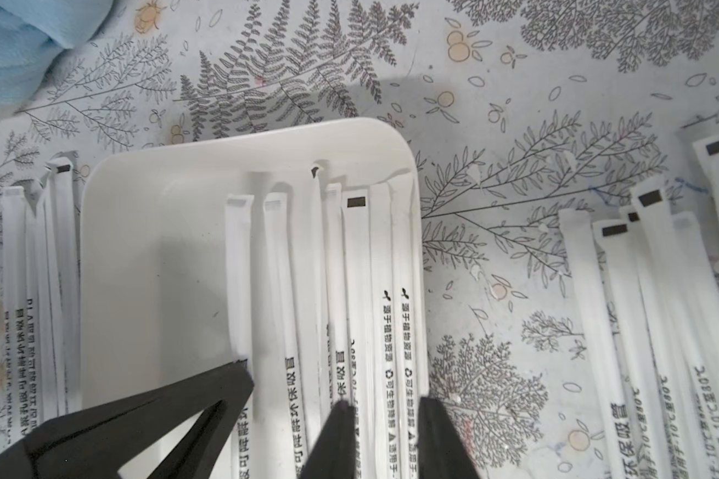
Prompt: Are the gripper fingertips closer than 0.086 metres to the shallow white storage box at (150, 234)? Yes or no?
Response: No.

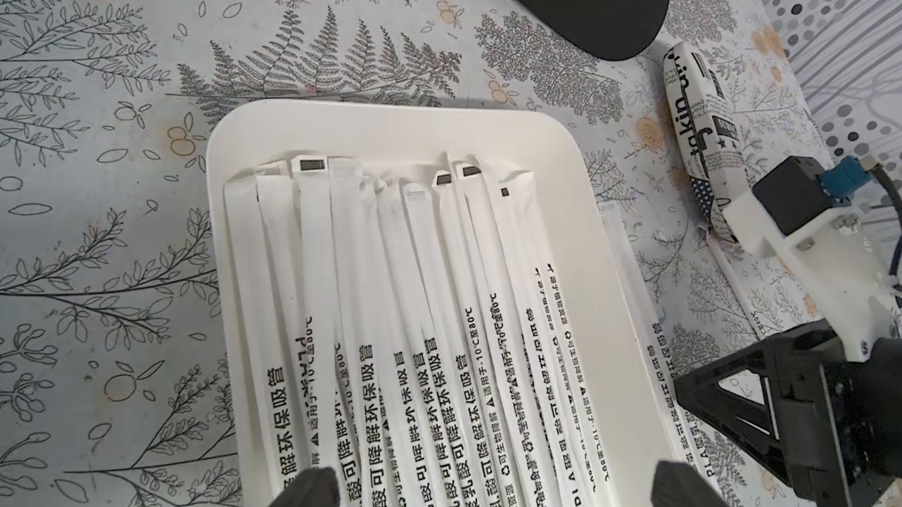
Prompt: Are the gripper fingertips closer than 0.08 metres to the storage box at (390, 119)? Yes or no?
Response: No.

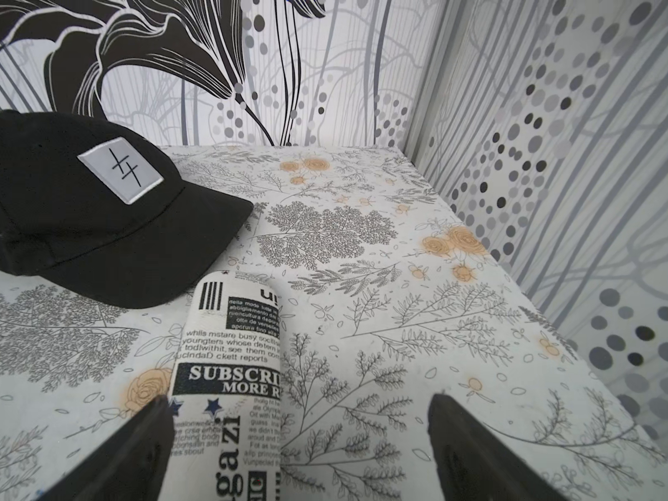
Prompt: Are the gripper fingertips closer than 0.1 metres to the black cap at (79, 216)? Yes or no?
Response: No.

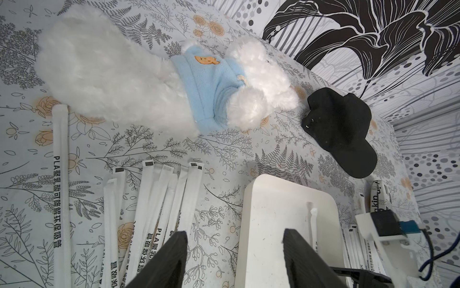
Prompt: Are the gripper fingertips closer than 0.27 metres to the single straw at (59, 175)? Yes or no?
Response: Yes.

